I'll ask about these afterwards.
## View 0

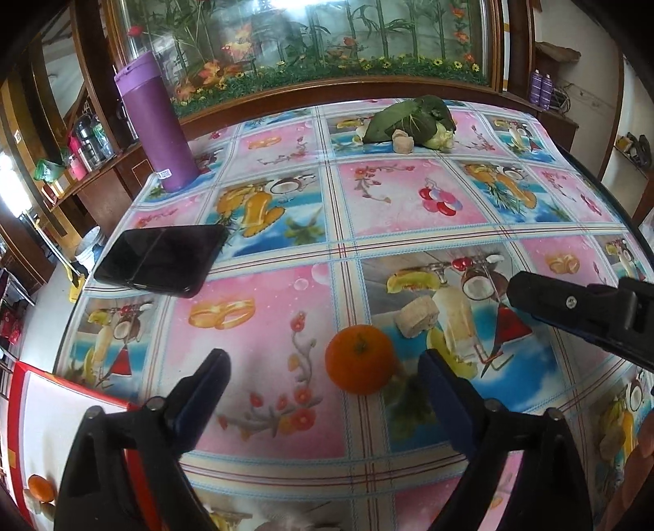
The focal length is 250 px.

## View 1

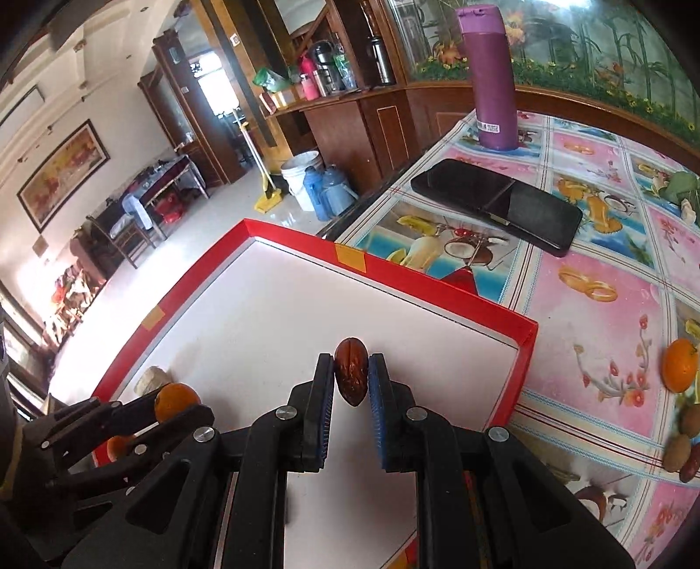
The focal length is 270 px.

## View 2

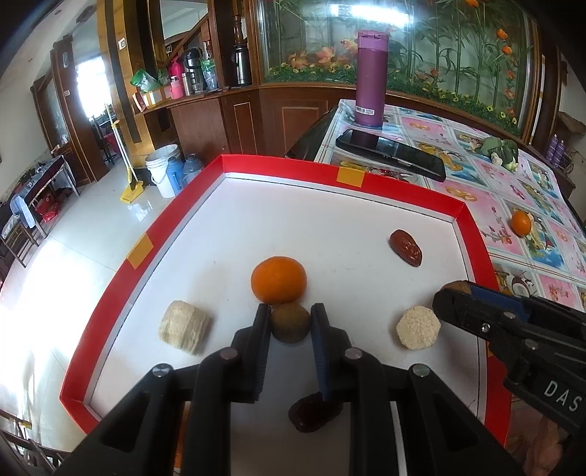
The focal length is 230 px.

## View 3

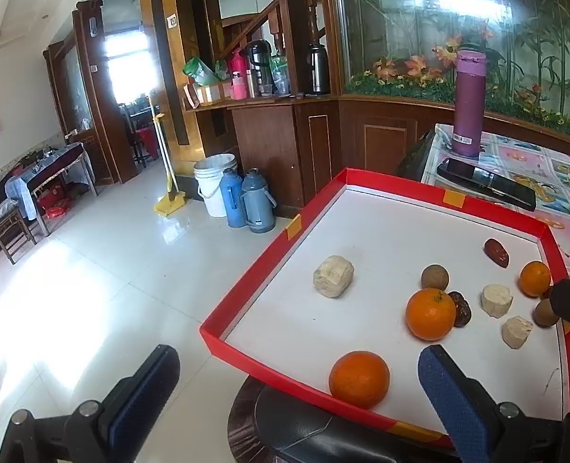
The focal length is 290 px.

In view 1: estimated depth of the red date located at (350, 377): 11.5 cm
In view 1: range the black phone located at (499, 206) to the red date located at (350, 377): 19.3 cm
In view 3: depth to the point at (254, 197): 162.6 cm
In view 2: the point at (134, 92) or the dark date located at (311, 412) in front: the dark date located at (311, 412)
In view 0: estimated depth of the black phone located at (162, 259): 19.6 cm
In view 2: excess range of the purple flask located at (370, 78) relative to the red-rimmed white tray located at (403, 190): 13.1 cm
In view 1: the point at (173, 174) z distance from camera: 266.3 cm
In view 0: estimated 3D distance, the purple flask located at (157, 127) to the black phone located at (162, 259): 20.1 cm
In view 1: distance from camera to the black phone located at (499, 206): 20.1 cm
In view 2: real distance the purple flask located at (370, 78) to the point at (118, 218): 204.5 cm
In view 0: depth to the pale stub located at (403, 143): 26.3 cm
